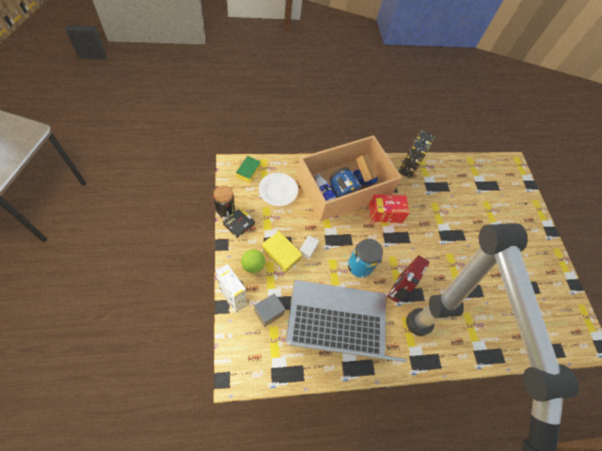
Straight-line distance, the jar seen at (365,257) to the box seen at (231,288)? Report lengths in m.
approx. 0.41 metres
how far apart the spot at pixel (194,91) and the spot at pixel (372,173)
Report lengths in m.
approx. 1.77 metres
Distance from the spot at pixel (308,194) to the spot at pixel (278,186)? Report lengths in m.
approx. 0.11 metres
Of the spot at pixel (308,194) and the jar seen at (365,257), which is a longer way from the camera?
the spot at pixel (308,194)
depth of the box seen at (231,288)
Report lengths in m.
approx. 1.02 metres
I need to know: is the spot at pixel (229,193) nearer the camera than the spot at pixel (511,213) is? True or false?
true
